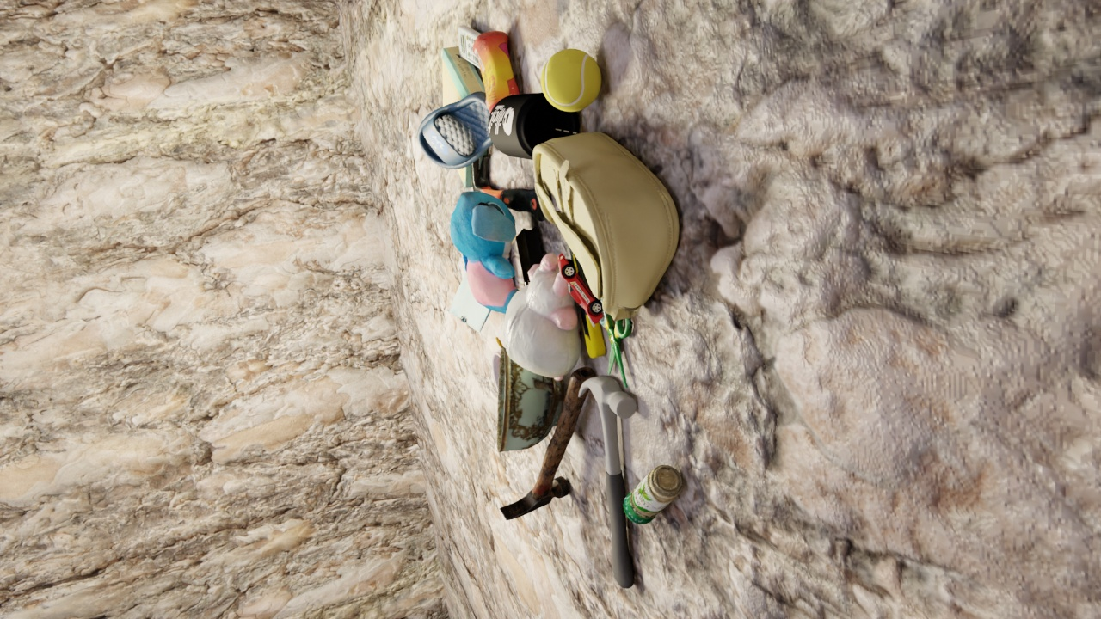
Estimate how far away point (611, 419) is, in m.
1.03
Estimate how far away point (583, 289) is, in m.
0.92
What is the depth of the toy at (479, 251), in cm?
119.2
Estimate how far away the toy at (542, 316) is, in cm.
105.9
